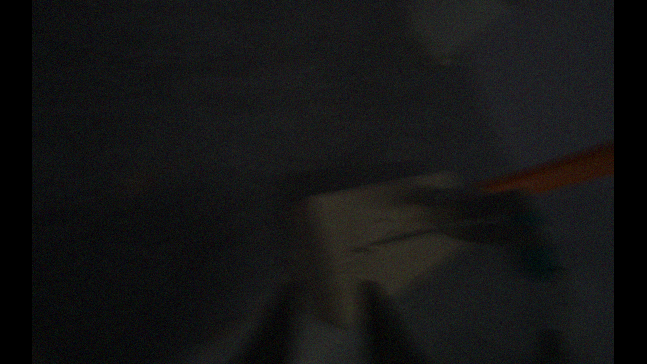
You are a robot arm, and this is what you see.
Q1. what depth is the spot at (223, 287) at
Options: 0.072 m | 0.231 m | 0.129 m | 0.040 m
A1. 0.129 m

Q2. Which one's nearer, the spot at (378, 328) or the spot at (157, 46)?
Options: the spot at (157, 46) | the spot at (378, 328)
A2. the spot at (378, 328)

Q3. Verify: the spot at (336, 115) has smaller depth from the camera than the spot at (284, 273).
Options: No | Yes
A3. No

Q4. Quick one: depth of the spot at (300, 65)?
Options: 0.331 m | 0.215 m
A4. 0.215 m

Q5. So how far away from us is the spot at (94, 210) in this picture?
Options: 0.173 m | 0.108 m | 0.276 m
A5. 0.108 m

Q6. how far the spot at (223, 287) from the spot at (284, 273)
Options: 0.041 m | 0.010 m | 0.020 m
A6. 0.041 m

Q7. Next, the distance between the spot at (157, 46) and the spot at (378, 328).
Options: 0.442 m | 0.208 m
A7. 0.208 m

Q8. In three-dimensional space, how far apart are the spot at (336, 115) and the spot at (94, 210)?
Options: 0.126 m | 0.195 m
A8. 0.195 m

